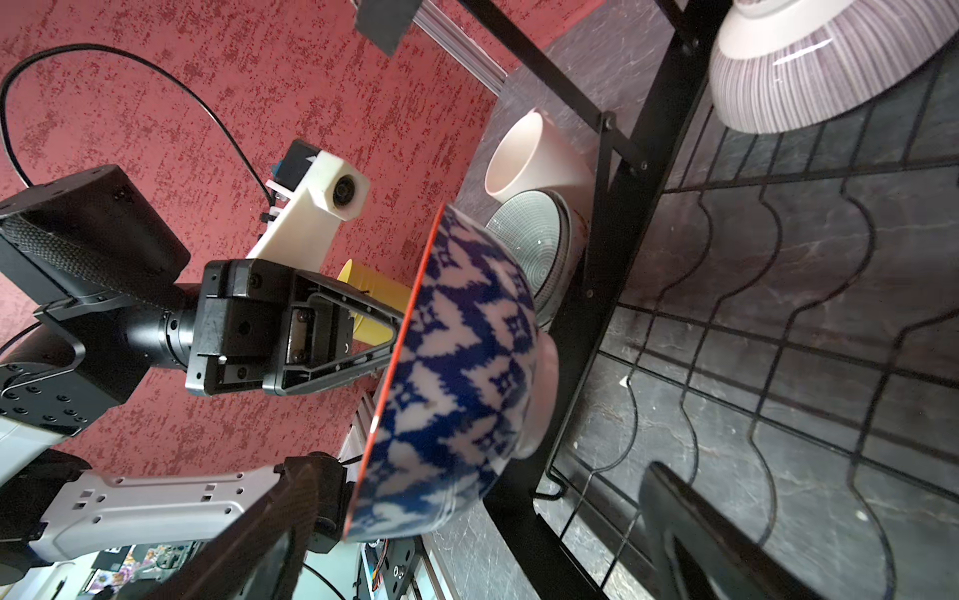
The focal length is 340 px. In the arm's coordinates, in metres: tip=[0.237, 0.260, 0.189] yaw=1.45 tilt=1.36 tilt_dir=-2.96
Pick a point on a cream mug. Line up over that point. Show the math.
Cream mug: pixel (535, 156)
Going straight down, the gripper lands at: (470, 484)
Offset right in the picture ≈ 0.003 m
Offset up in the picture ≈ 0.251 m
Picture right, in the arm's axes = (cos(yaw), sin(yaw)) = (cos(1.45), sin(1.45)) = (0.121, 0.993)
Picture up, in the arm's axes = (-sin(yaw), cos(yaw)) = (-0.993, 0.121)
Move = offset right * picture right + offset up * picture up = 0.003 * (0.121, 0.993) + 0.251 * (-0.993, 0.121) = (-0.249, 0.033) m
New position = tip + move = (0.237, 0.260) + (-0.249, 0.033) = (-0.012, 0.293) m
Length of the move = sqrt((-0.249)^2 + 0.033^2) = 0.251 m
Lined up already (within 0.02 m)? 0.251 >= 0.02, so no
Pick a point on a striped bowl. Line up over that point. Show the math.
Striped bowl: pixel (810, 68)
Going straight down, the gripper lands at: (470, 484)
Offset right in the picture ≈ 0.144 m
Offset up in the picture ≈ 0.174 m
Picture right, in the arm's axes = (cos(yaw), sin(yaw)) = (cos(1.45), sin(1.45)) = (0.121, 0.993)
Picture up, in the arm's axes = (-sin(yaw), cos(yaw)) = (-0.993, 0.121)
Move = offset right * picture right + offset up * picture up = 0.144 * (0.121, 0.993) + 0.174 * (-0.993, 0.121) = (-0.155, 0.164) m
New position = tip + move = (0.237, 0.260) + (-0.155, 0.164) = (0.082, 0.424) m
Length of the move = sqrt((-0.155)^2 + 0.164^2) = 0.226 m
Lined up already (within 0.02 m)? 0.226 >= 0.02, so no
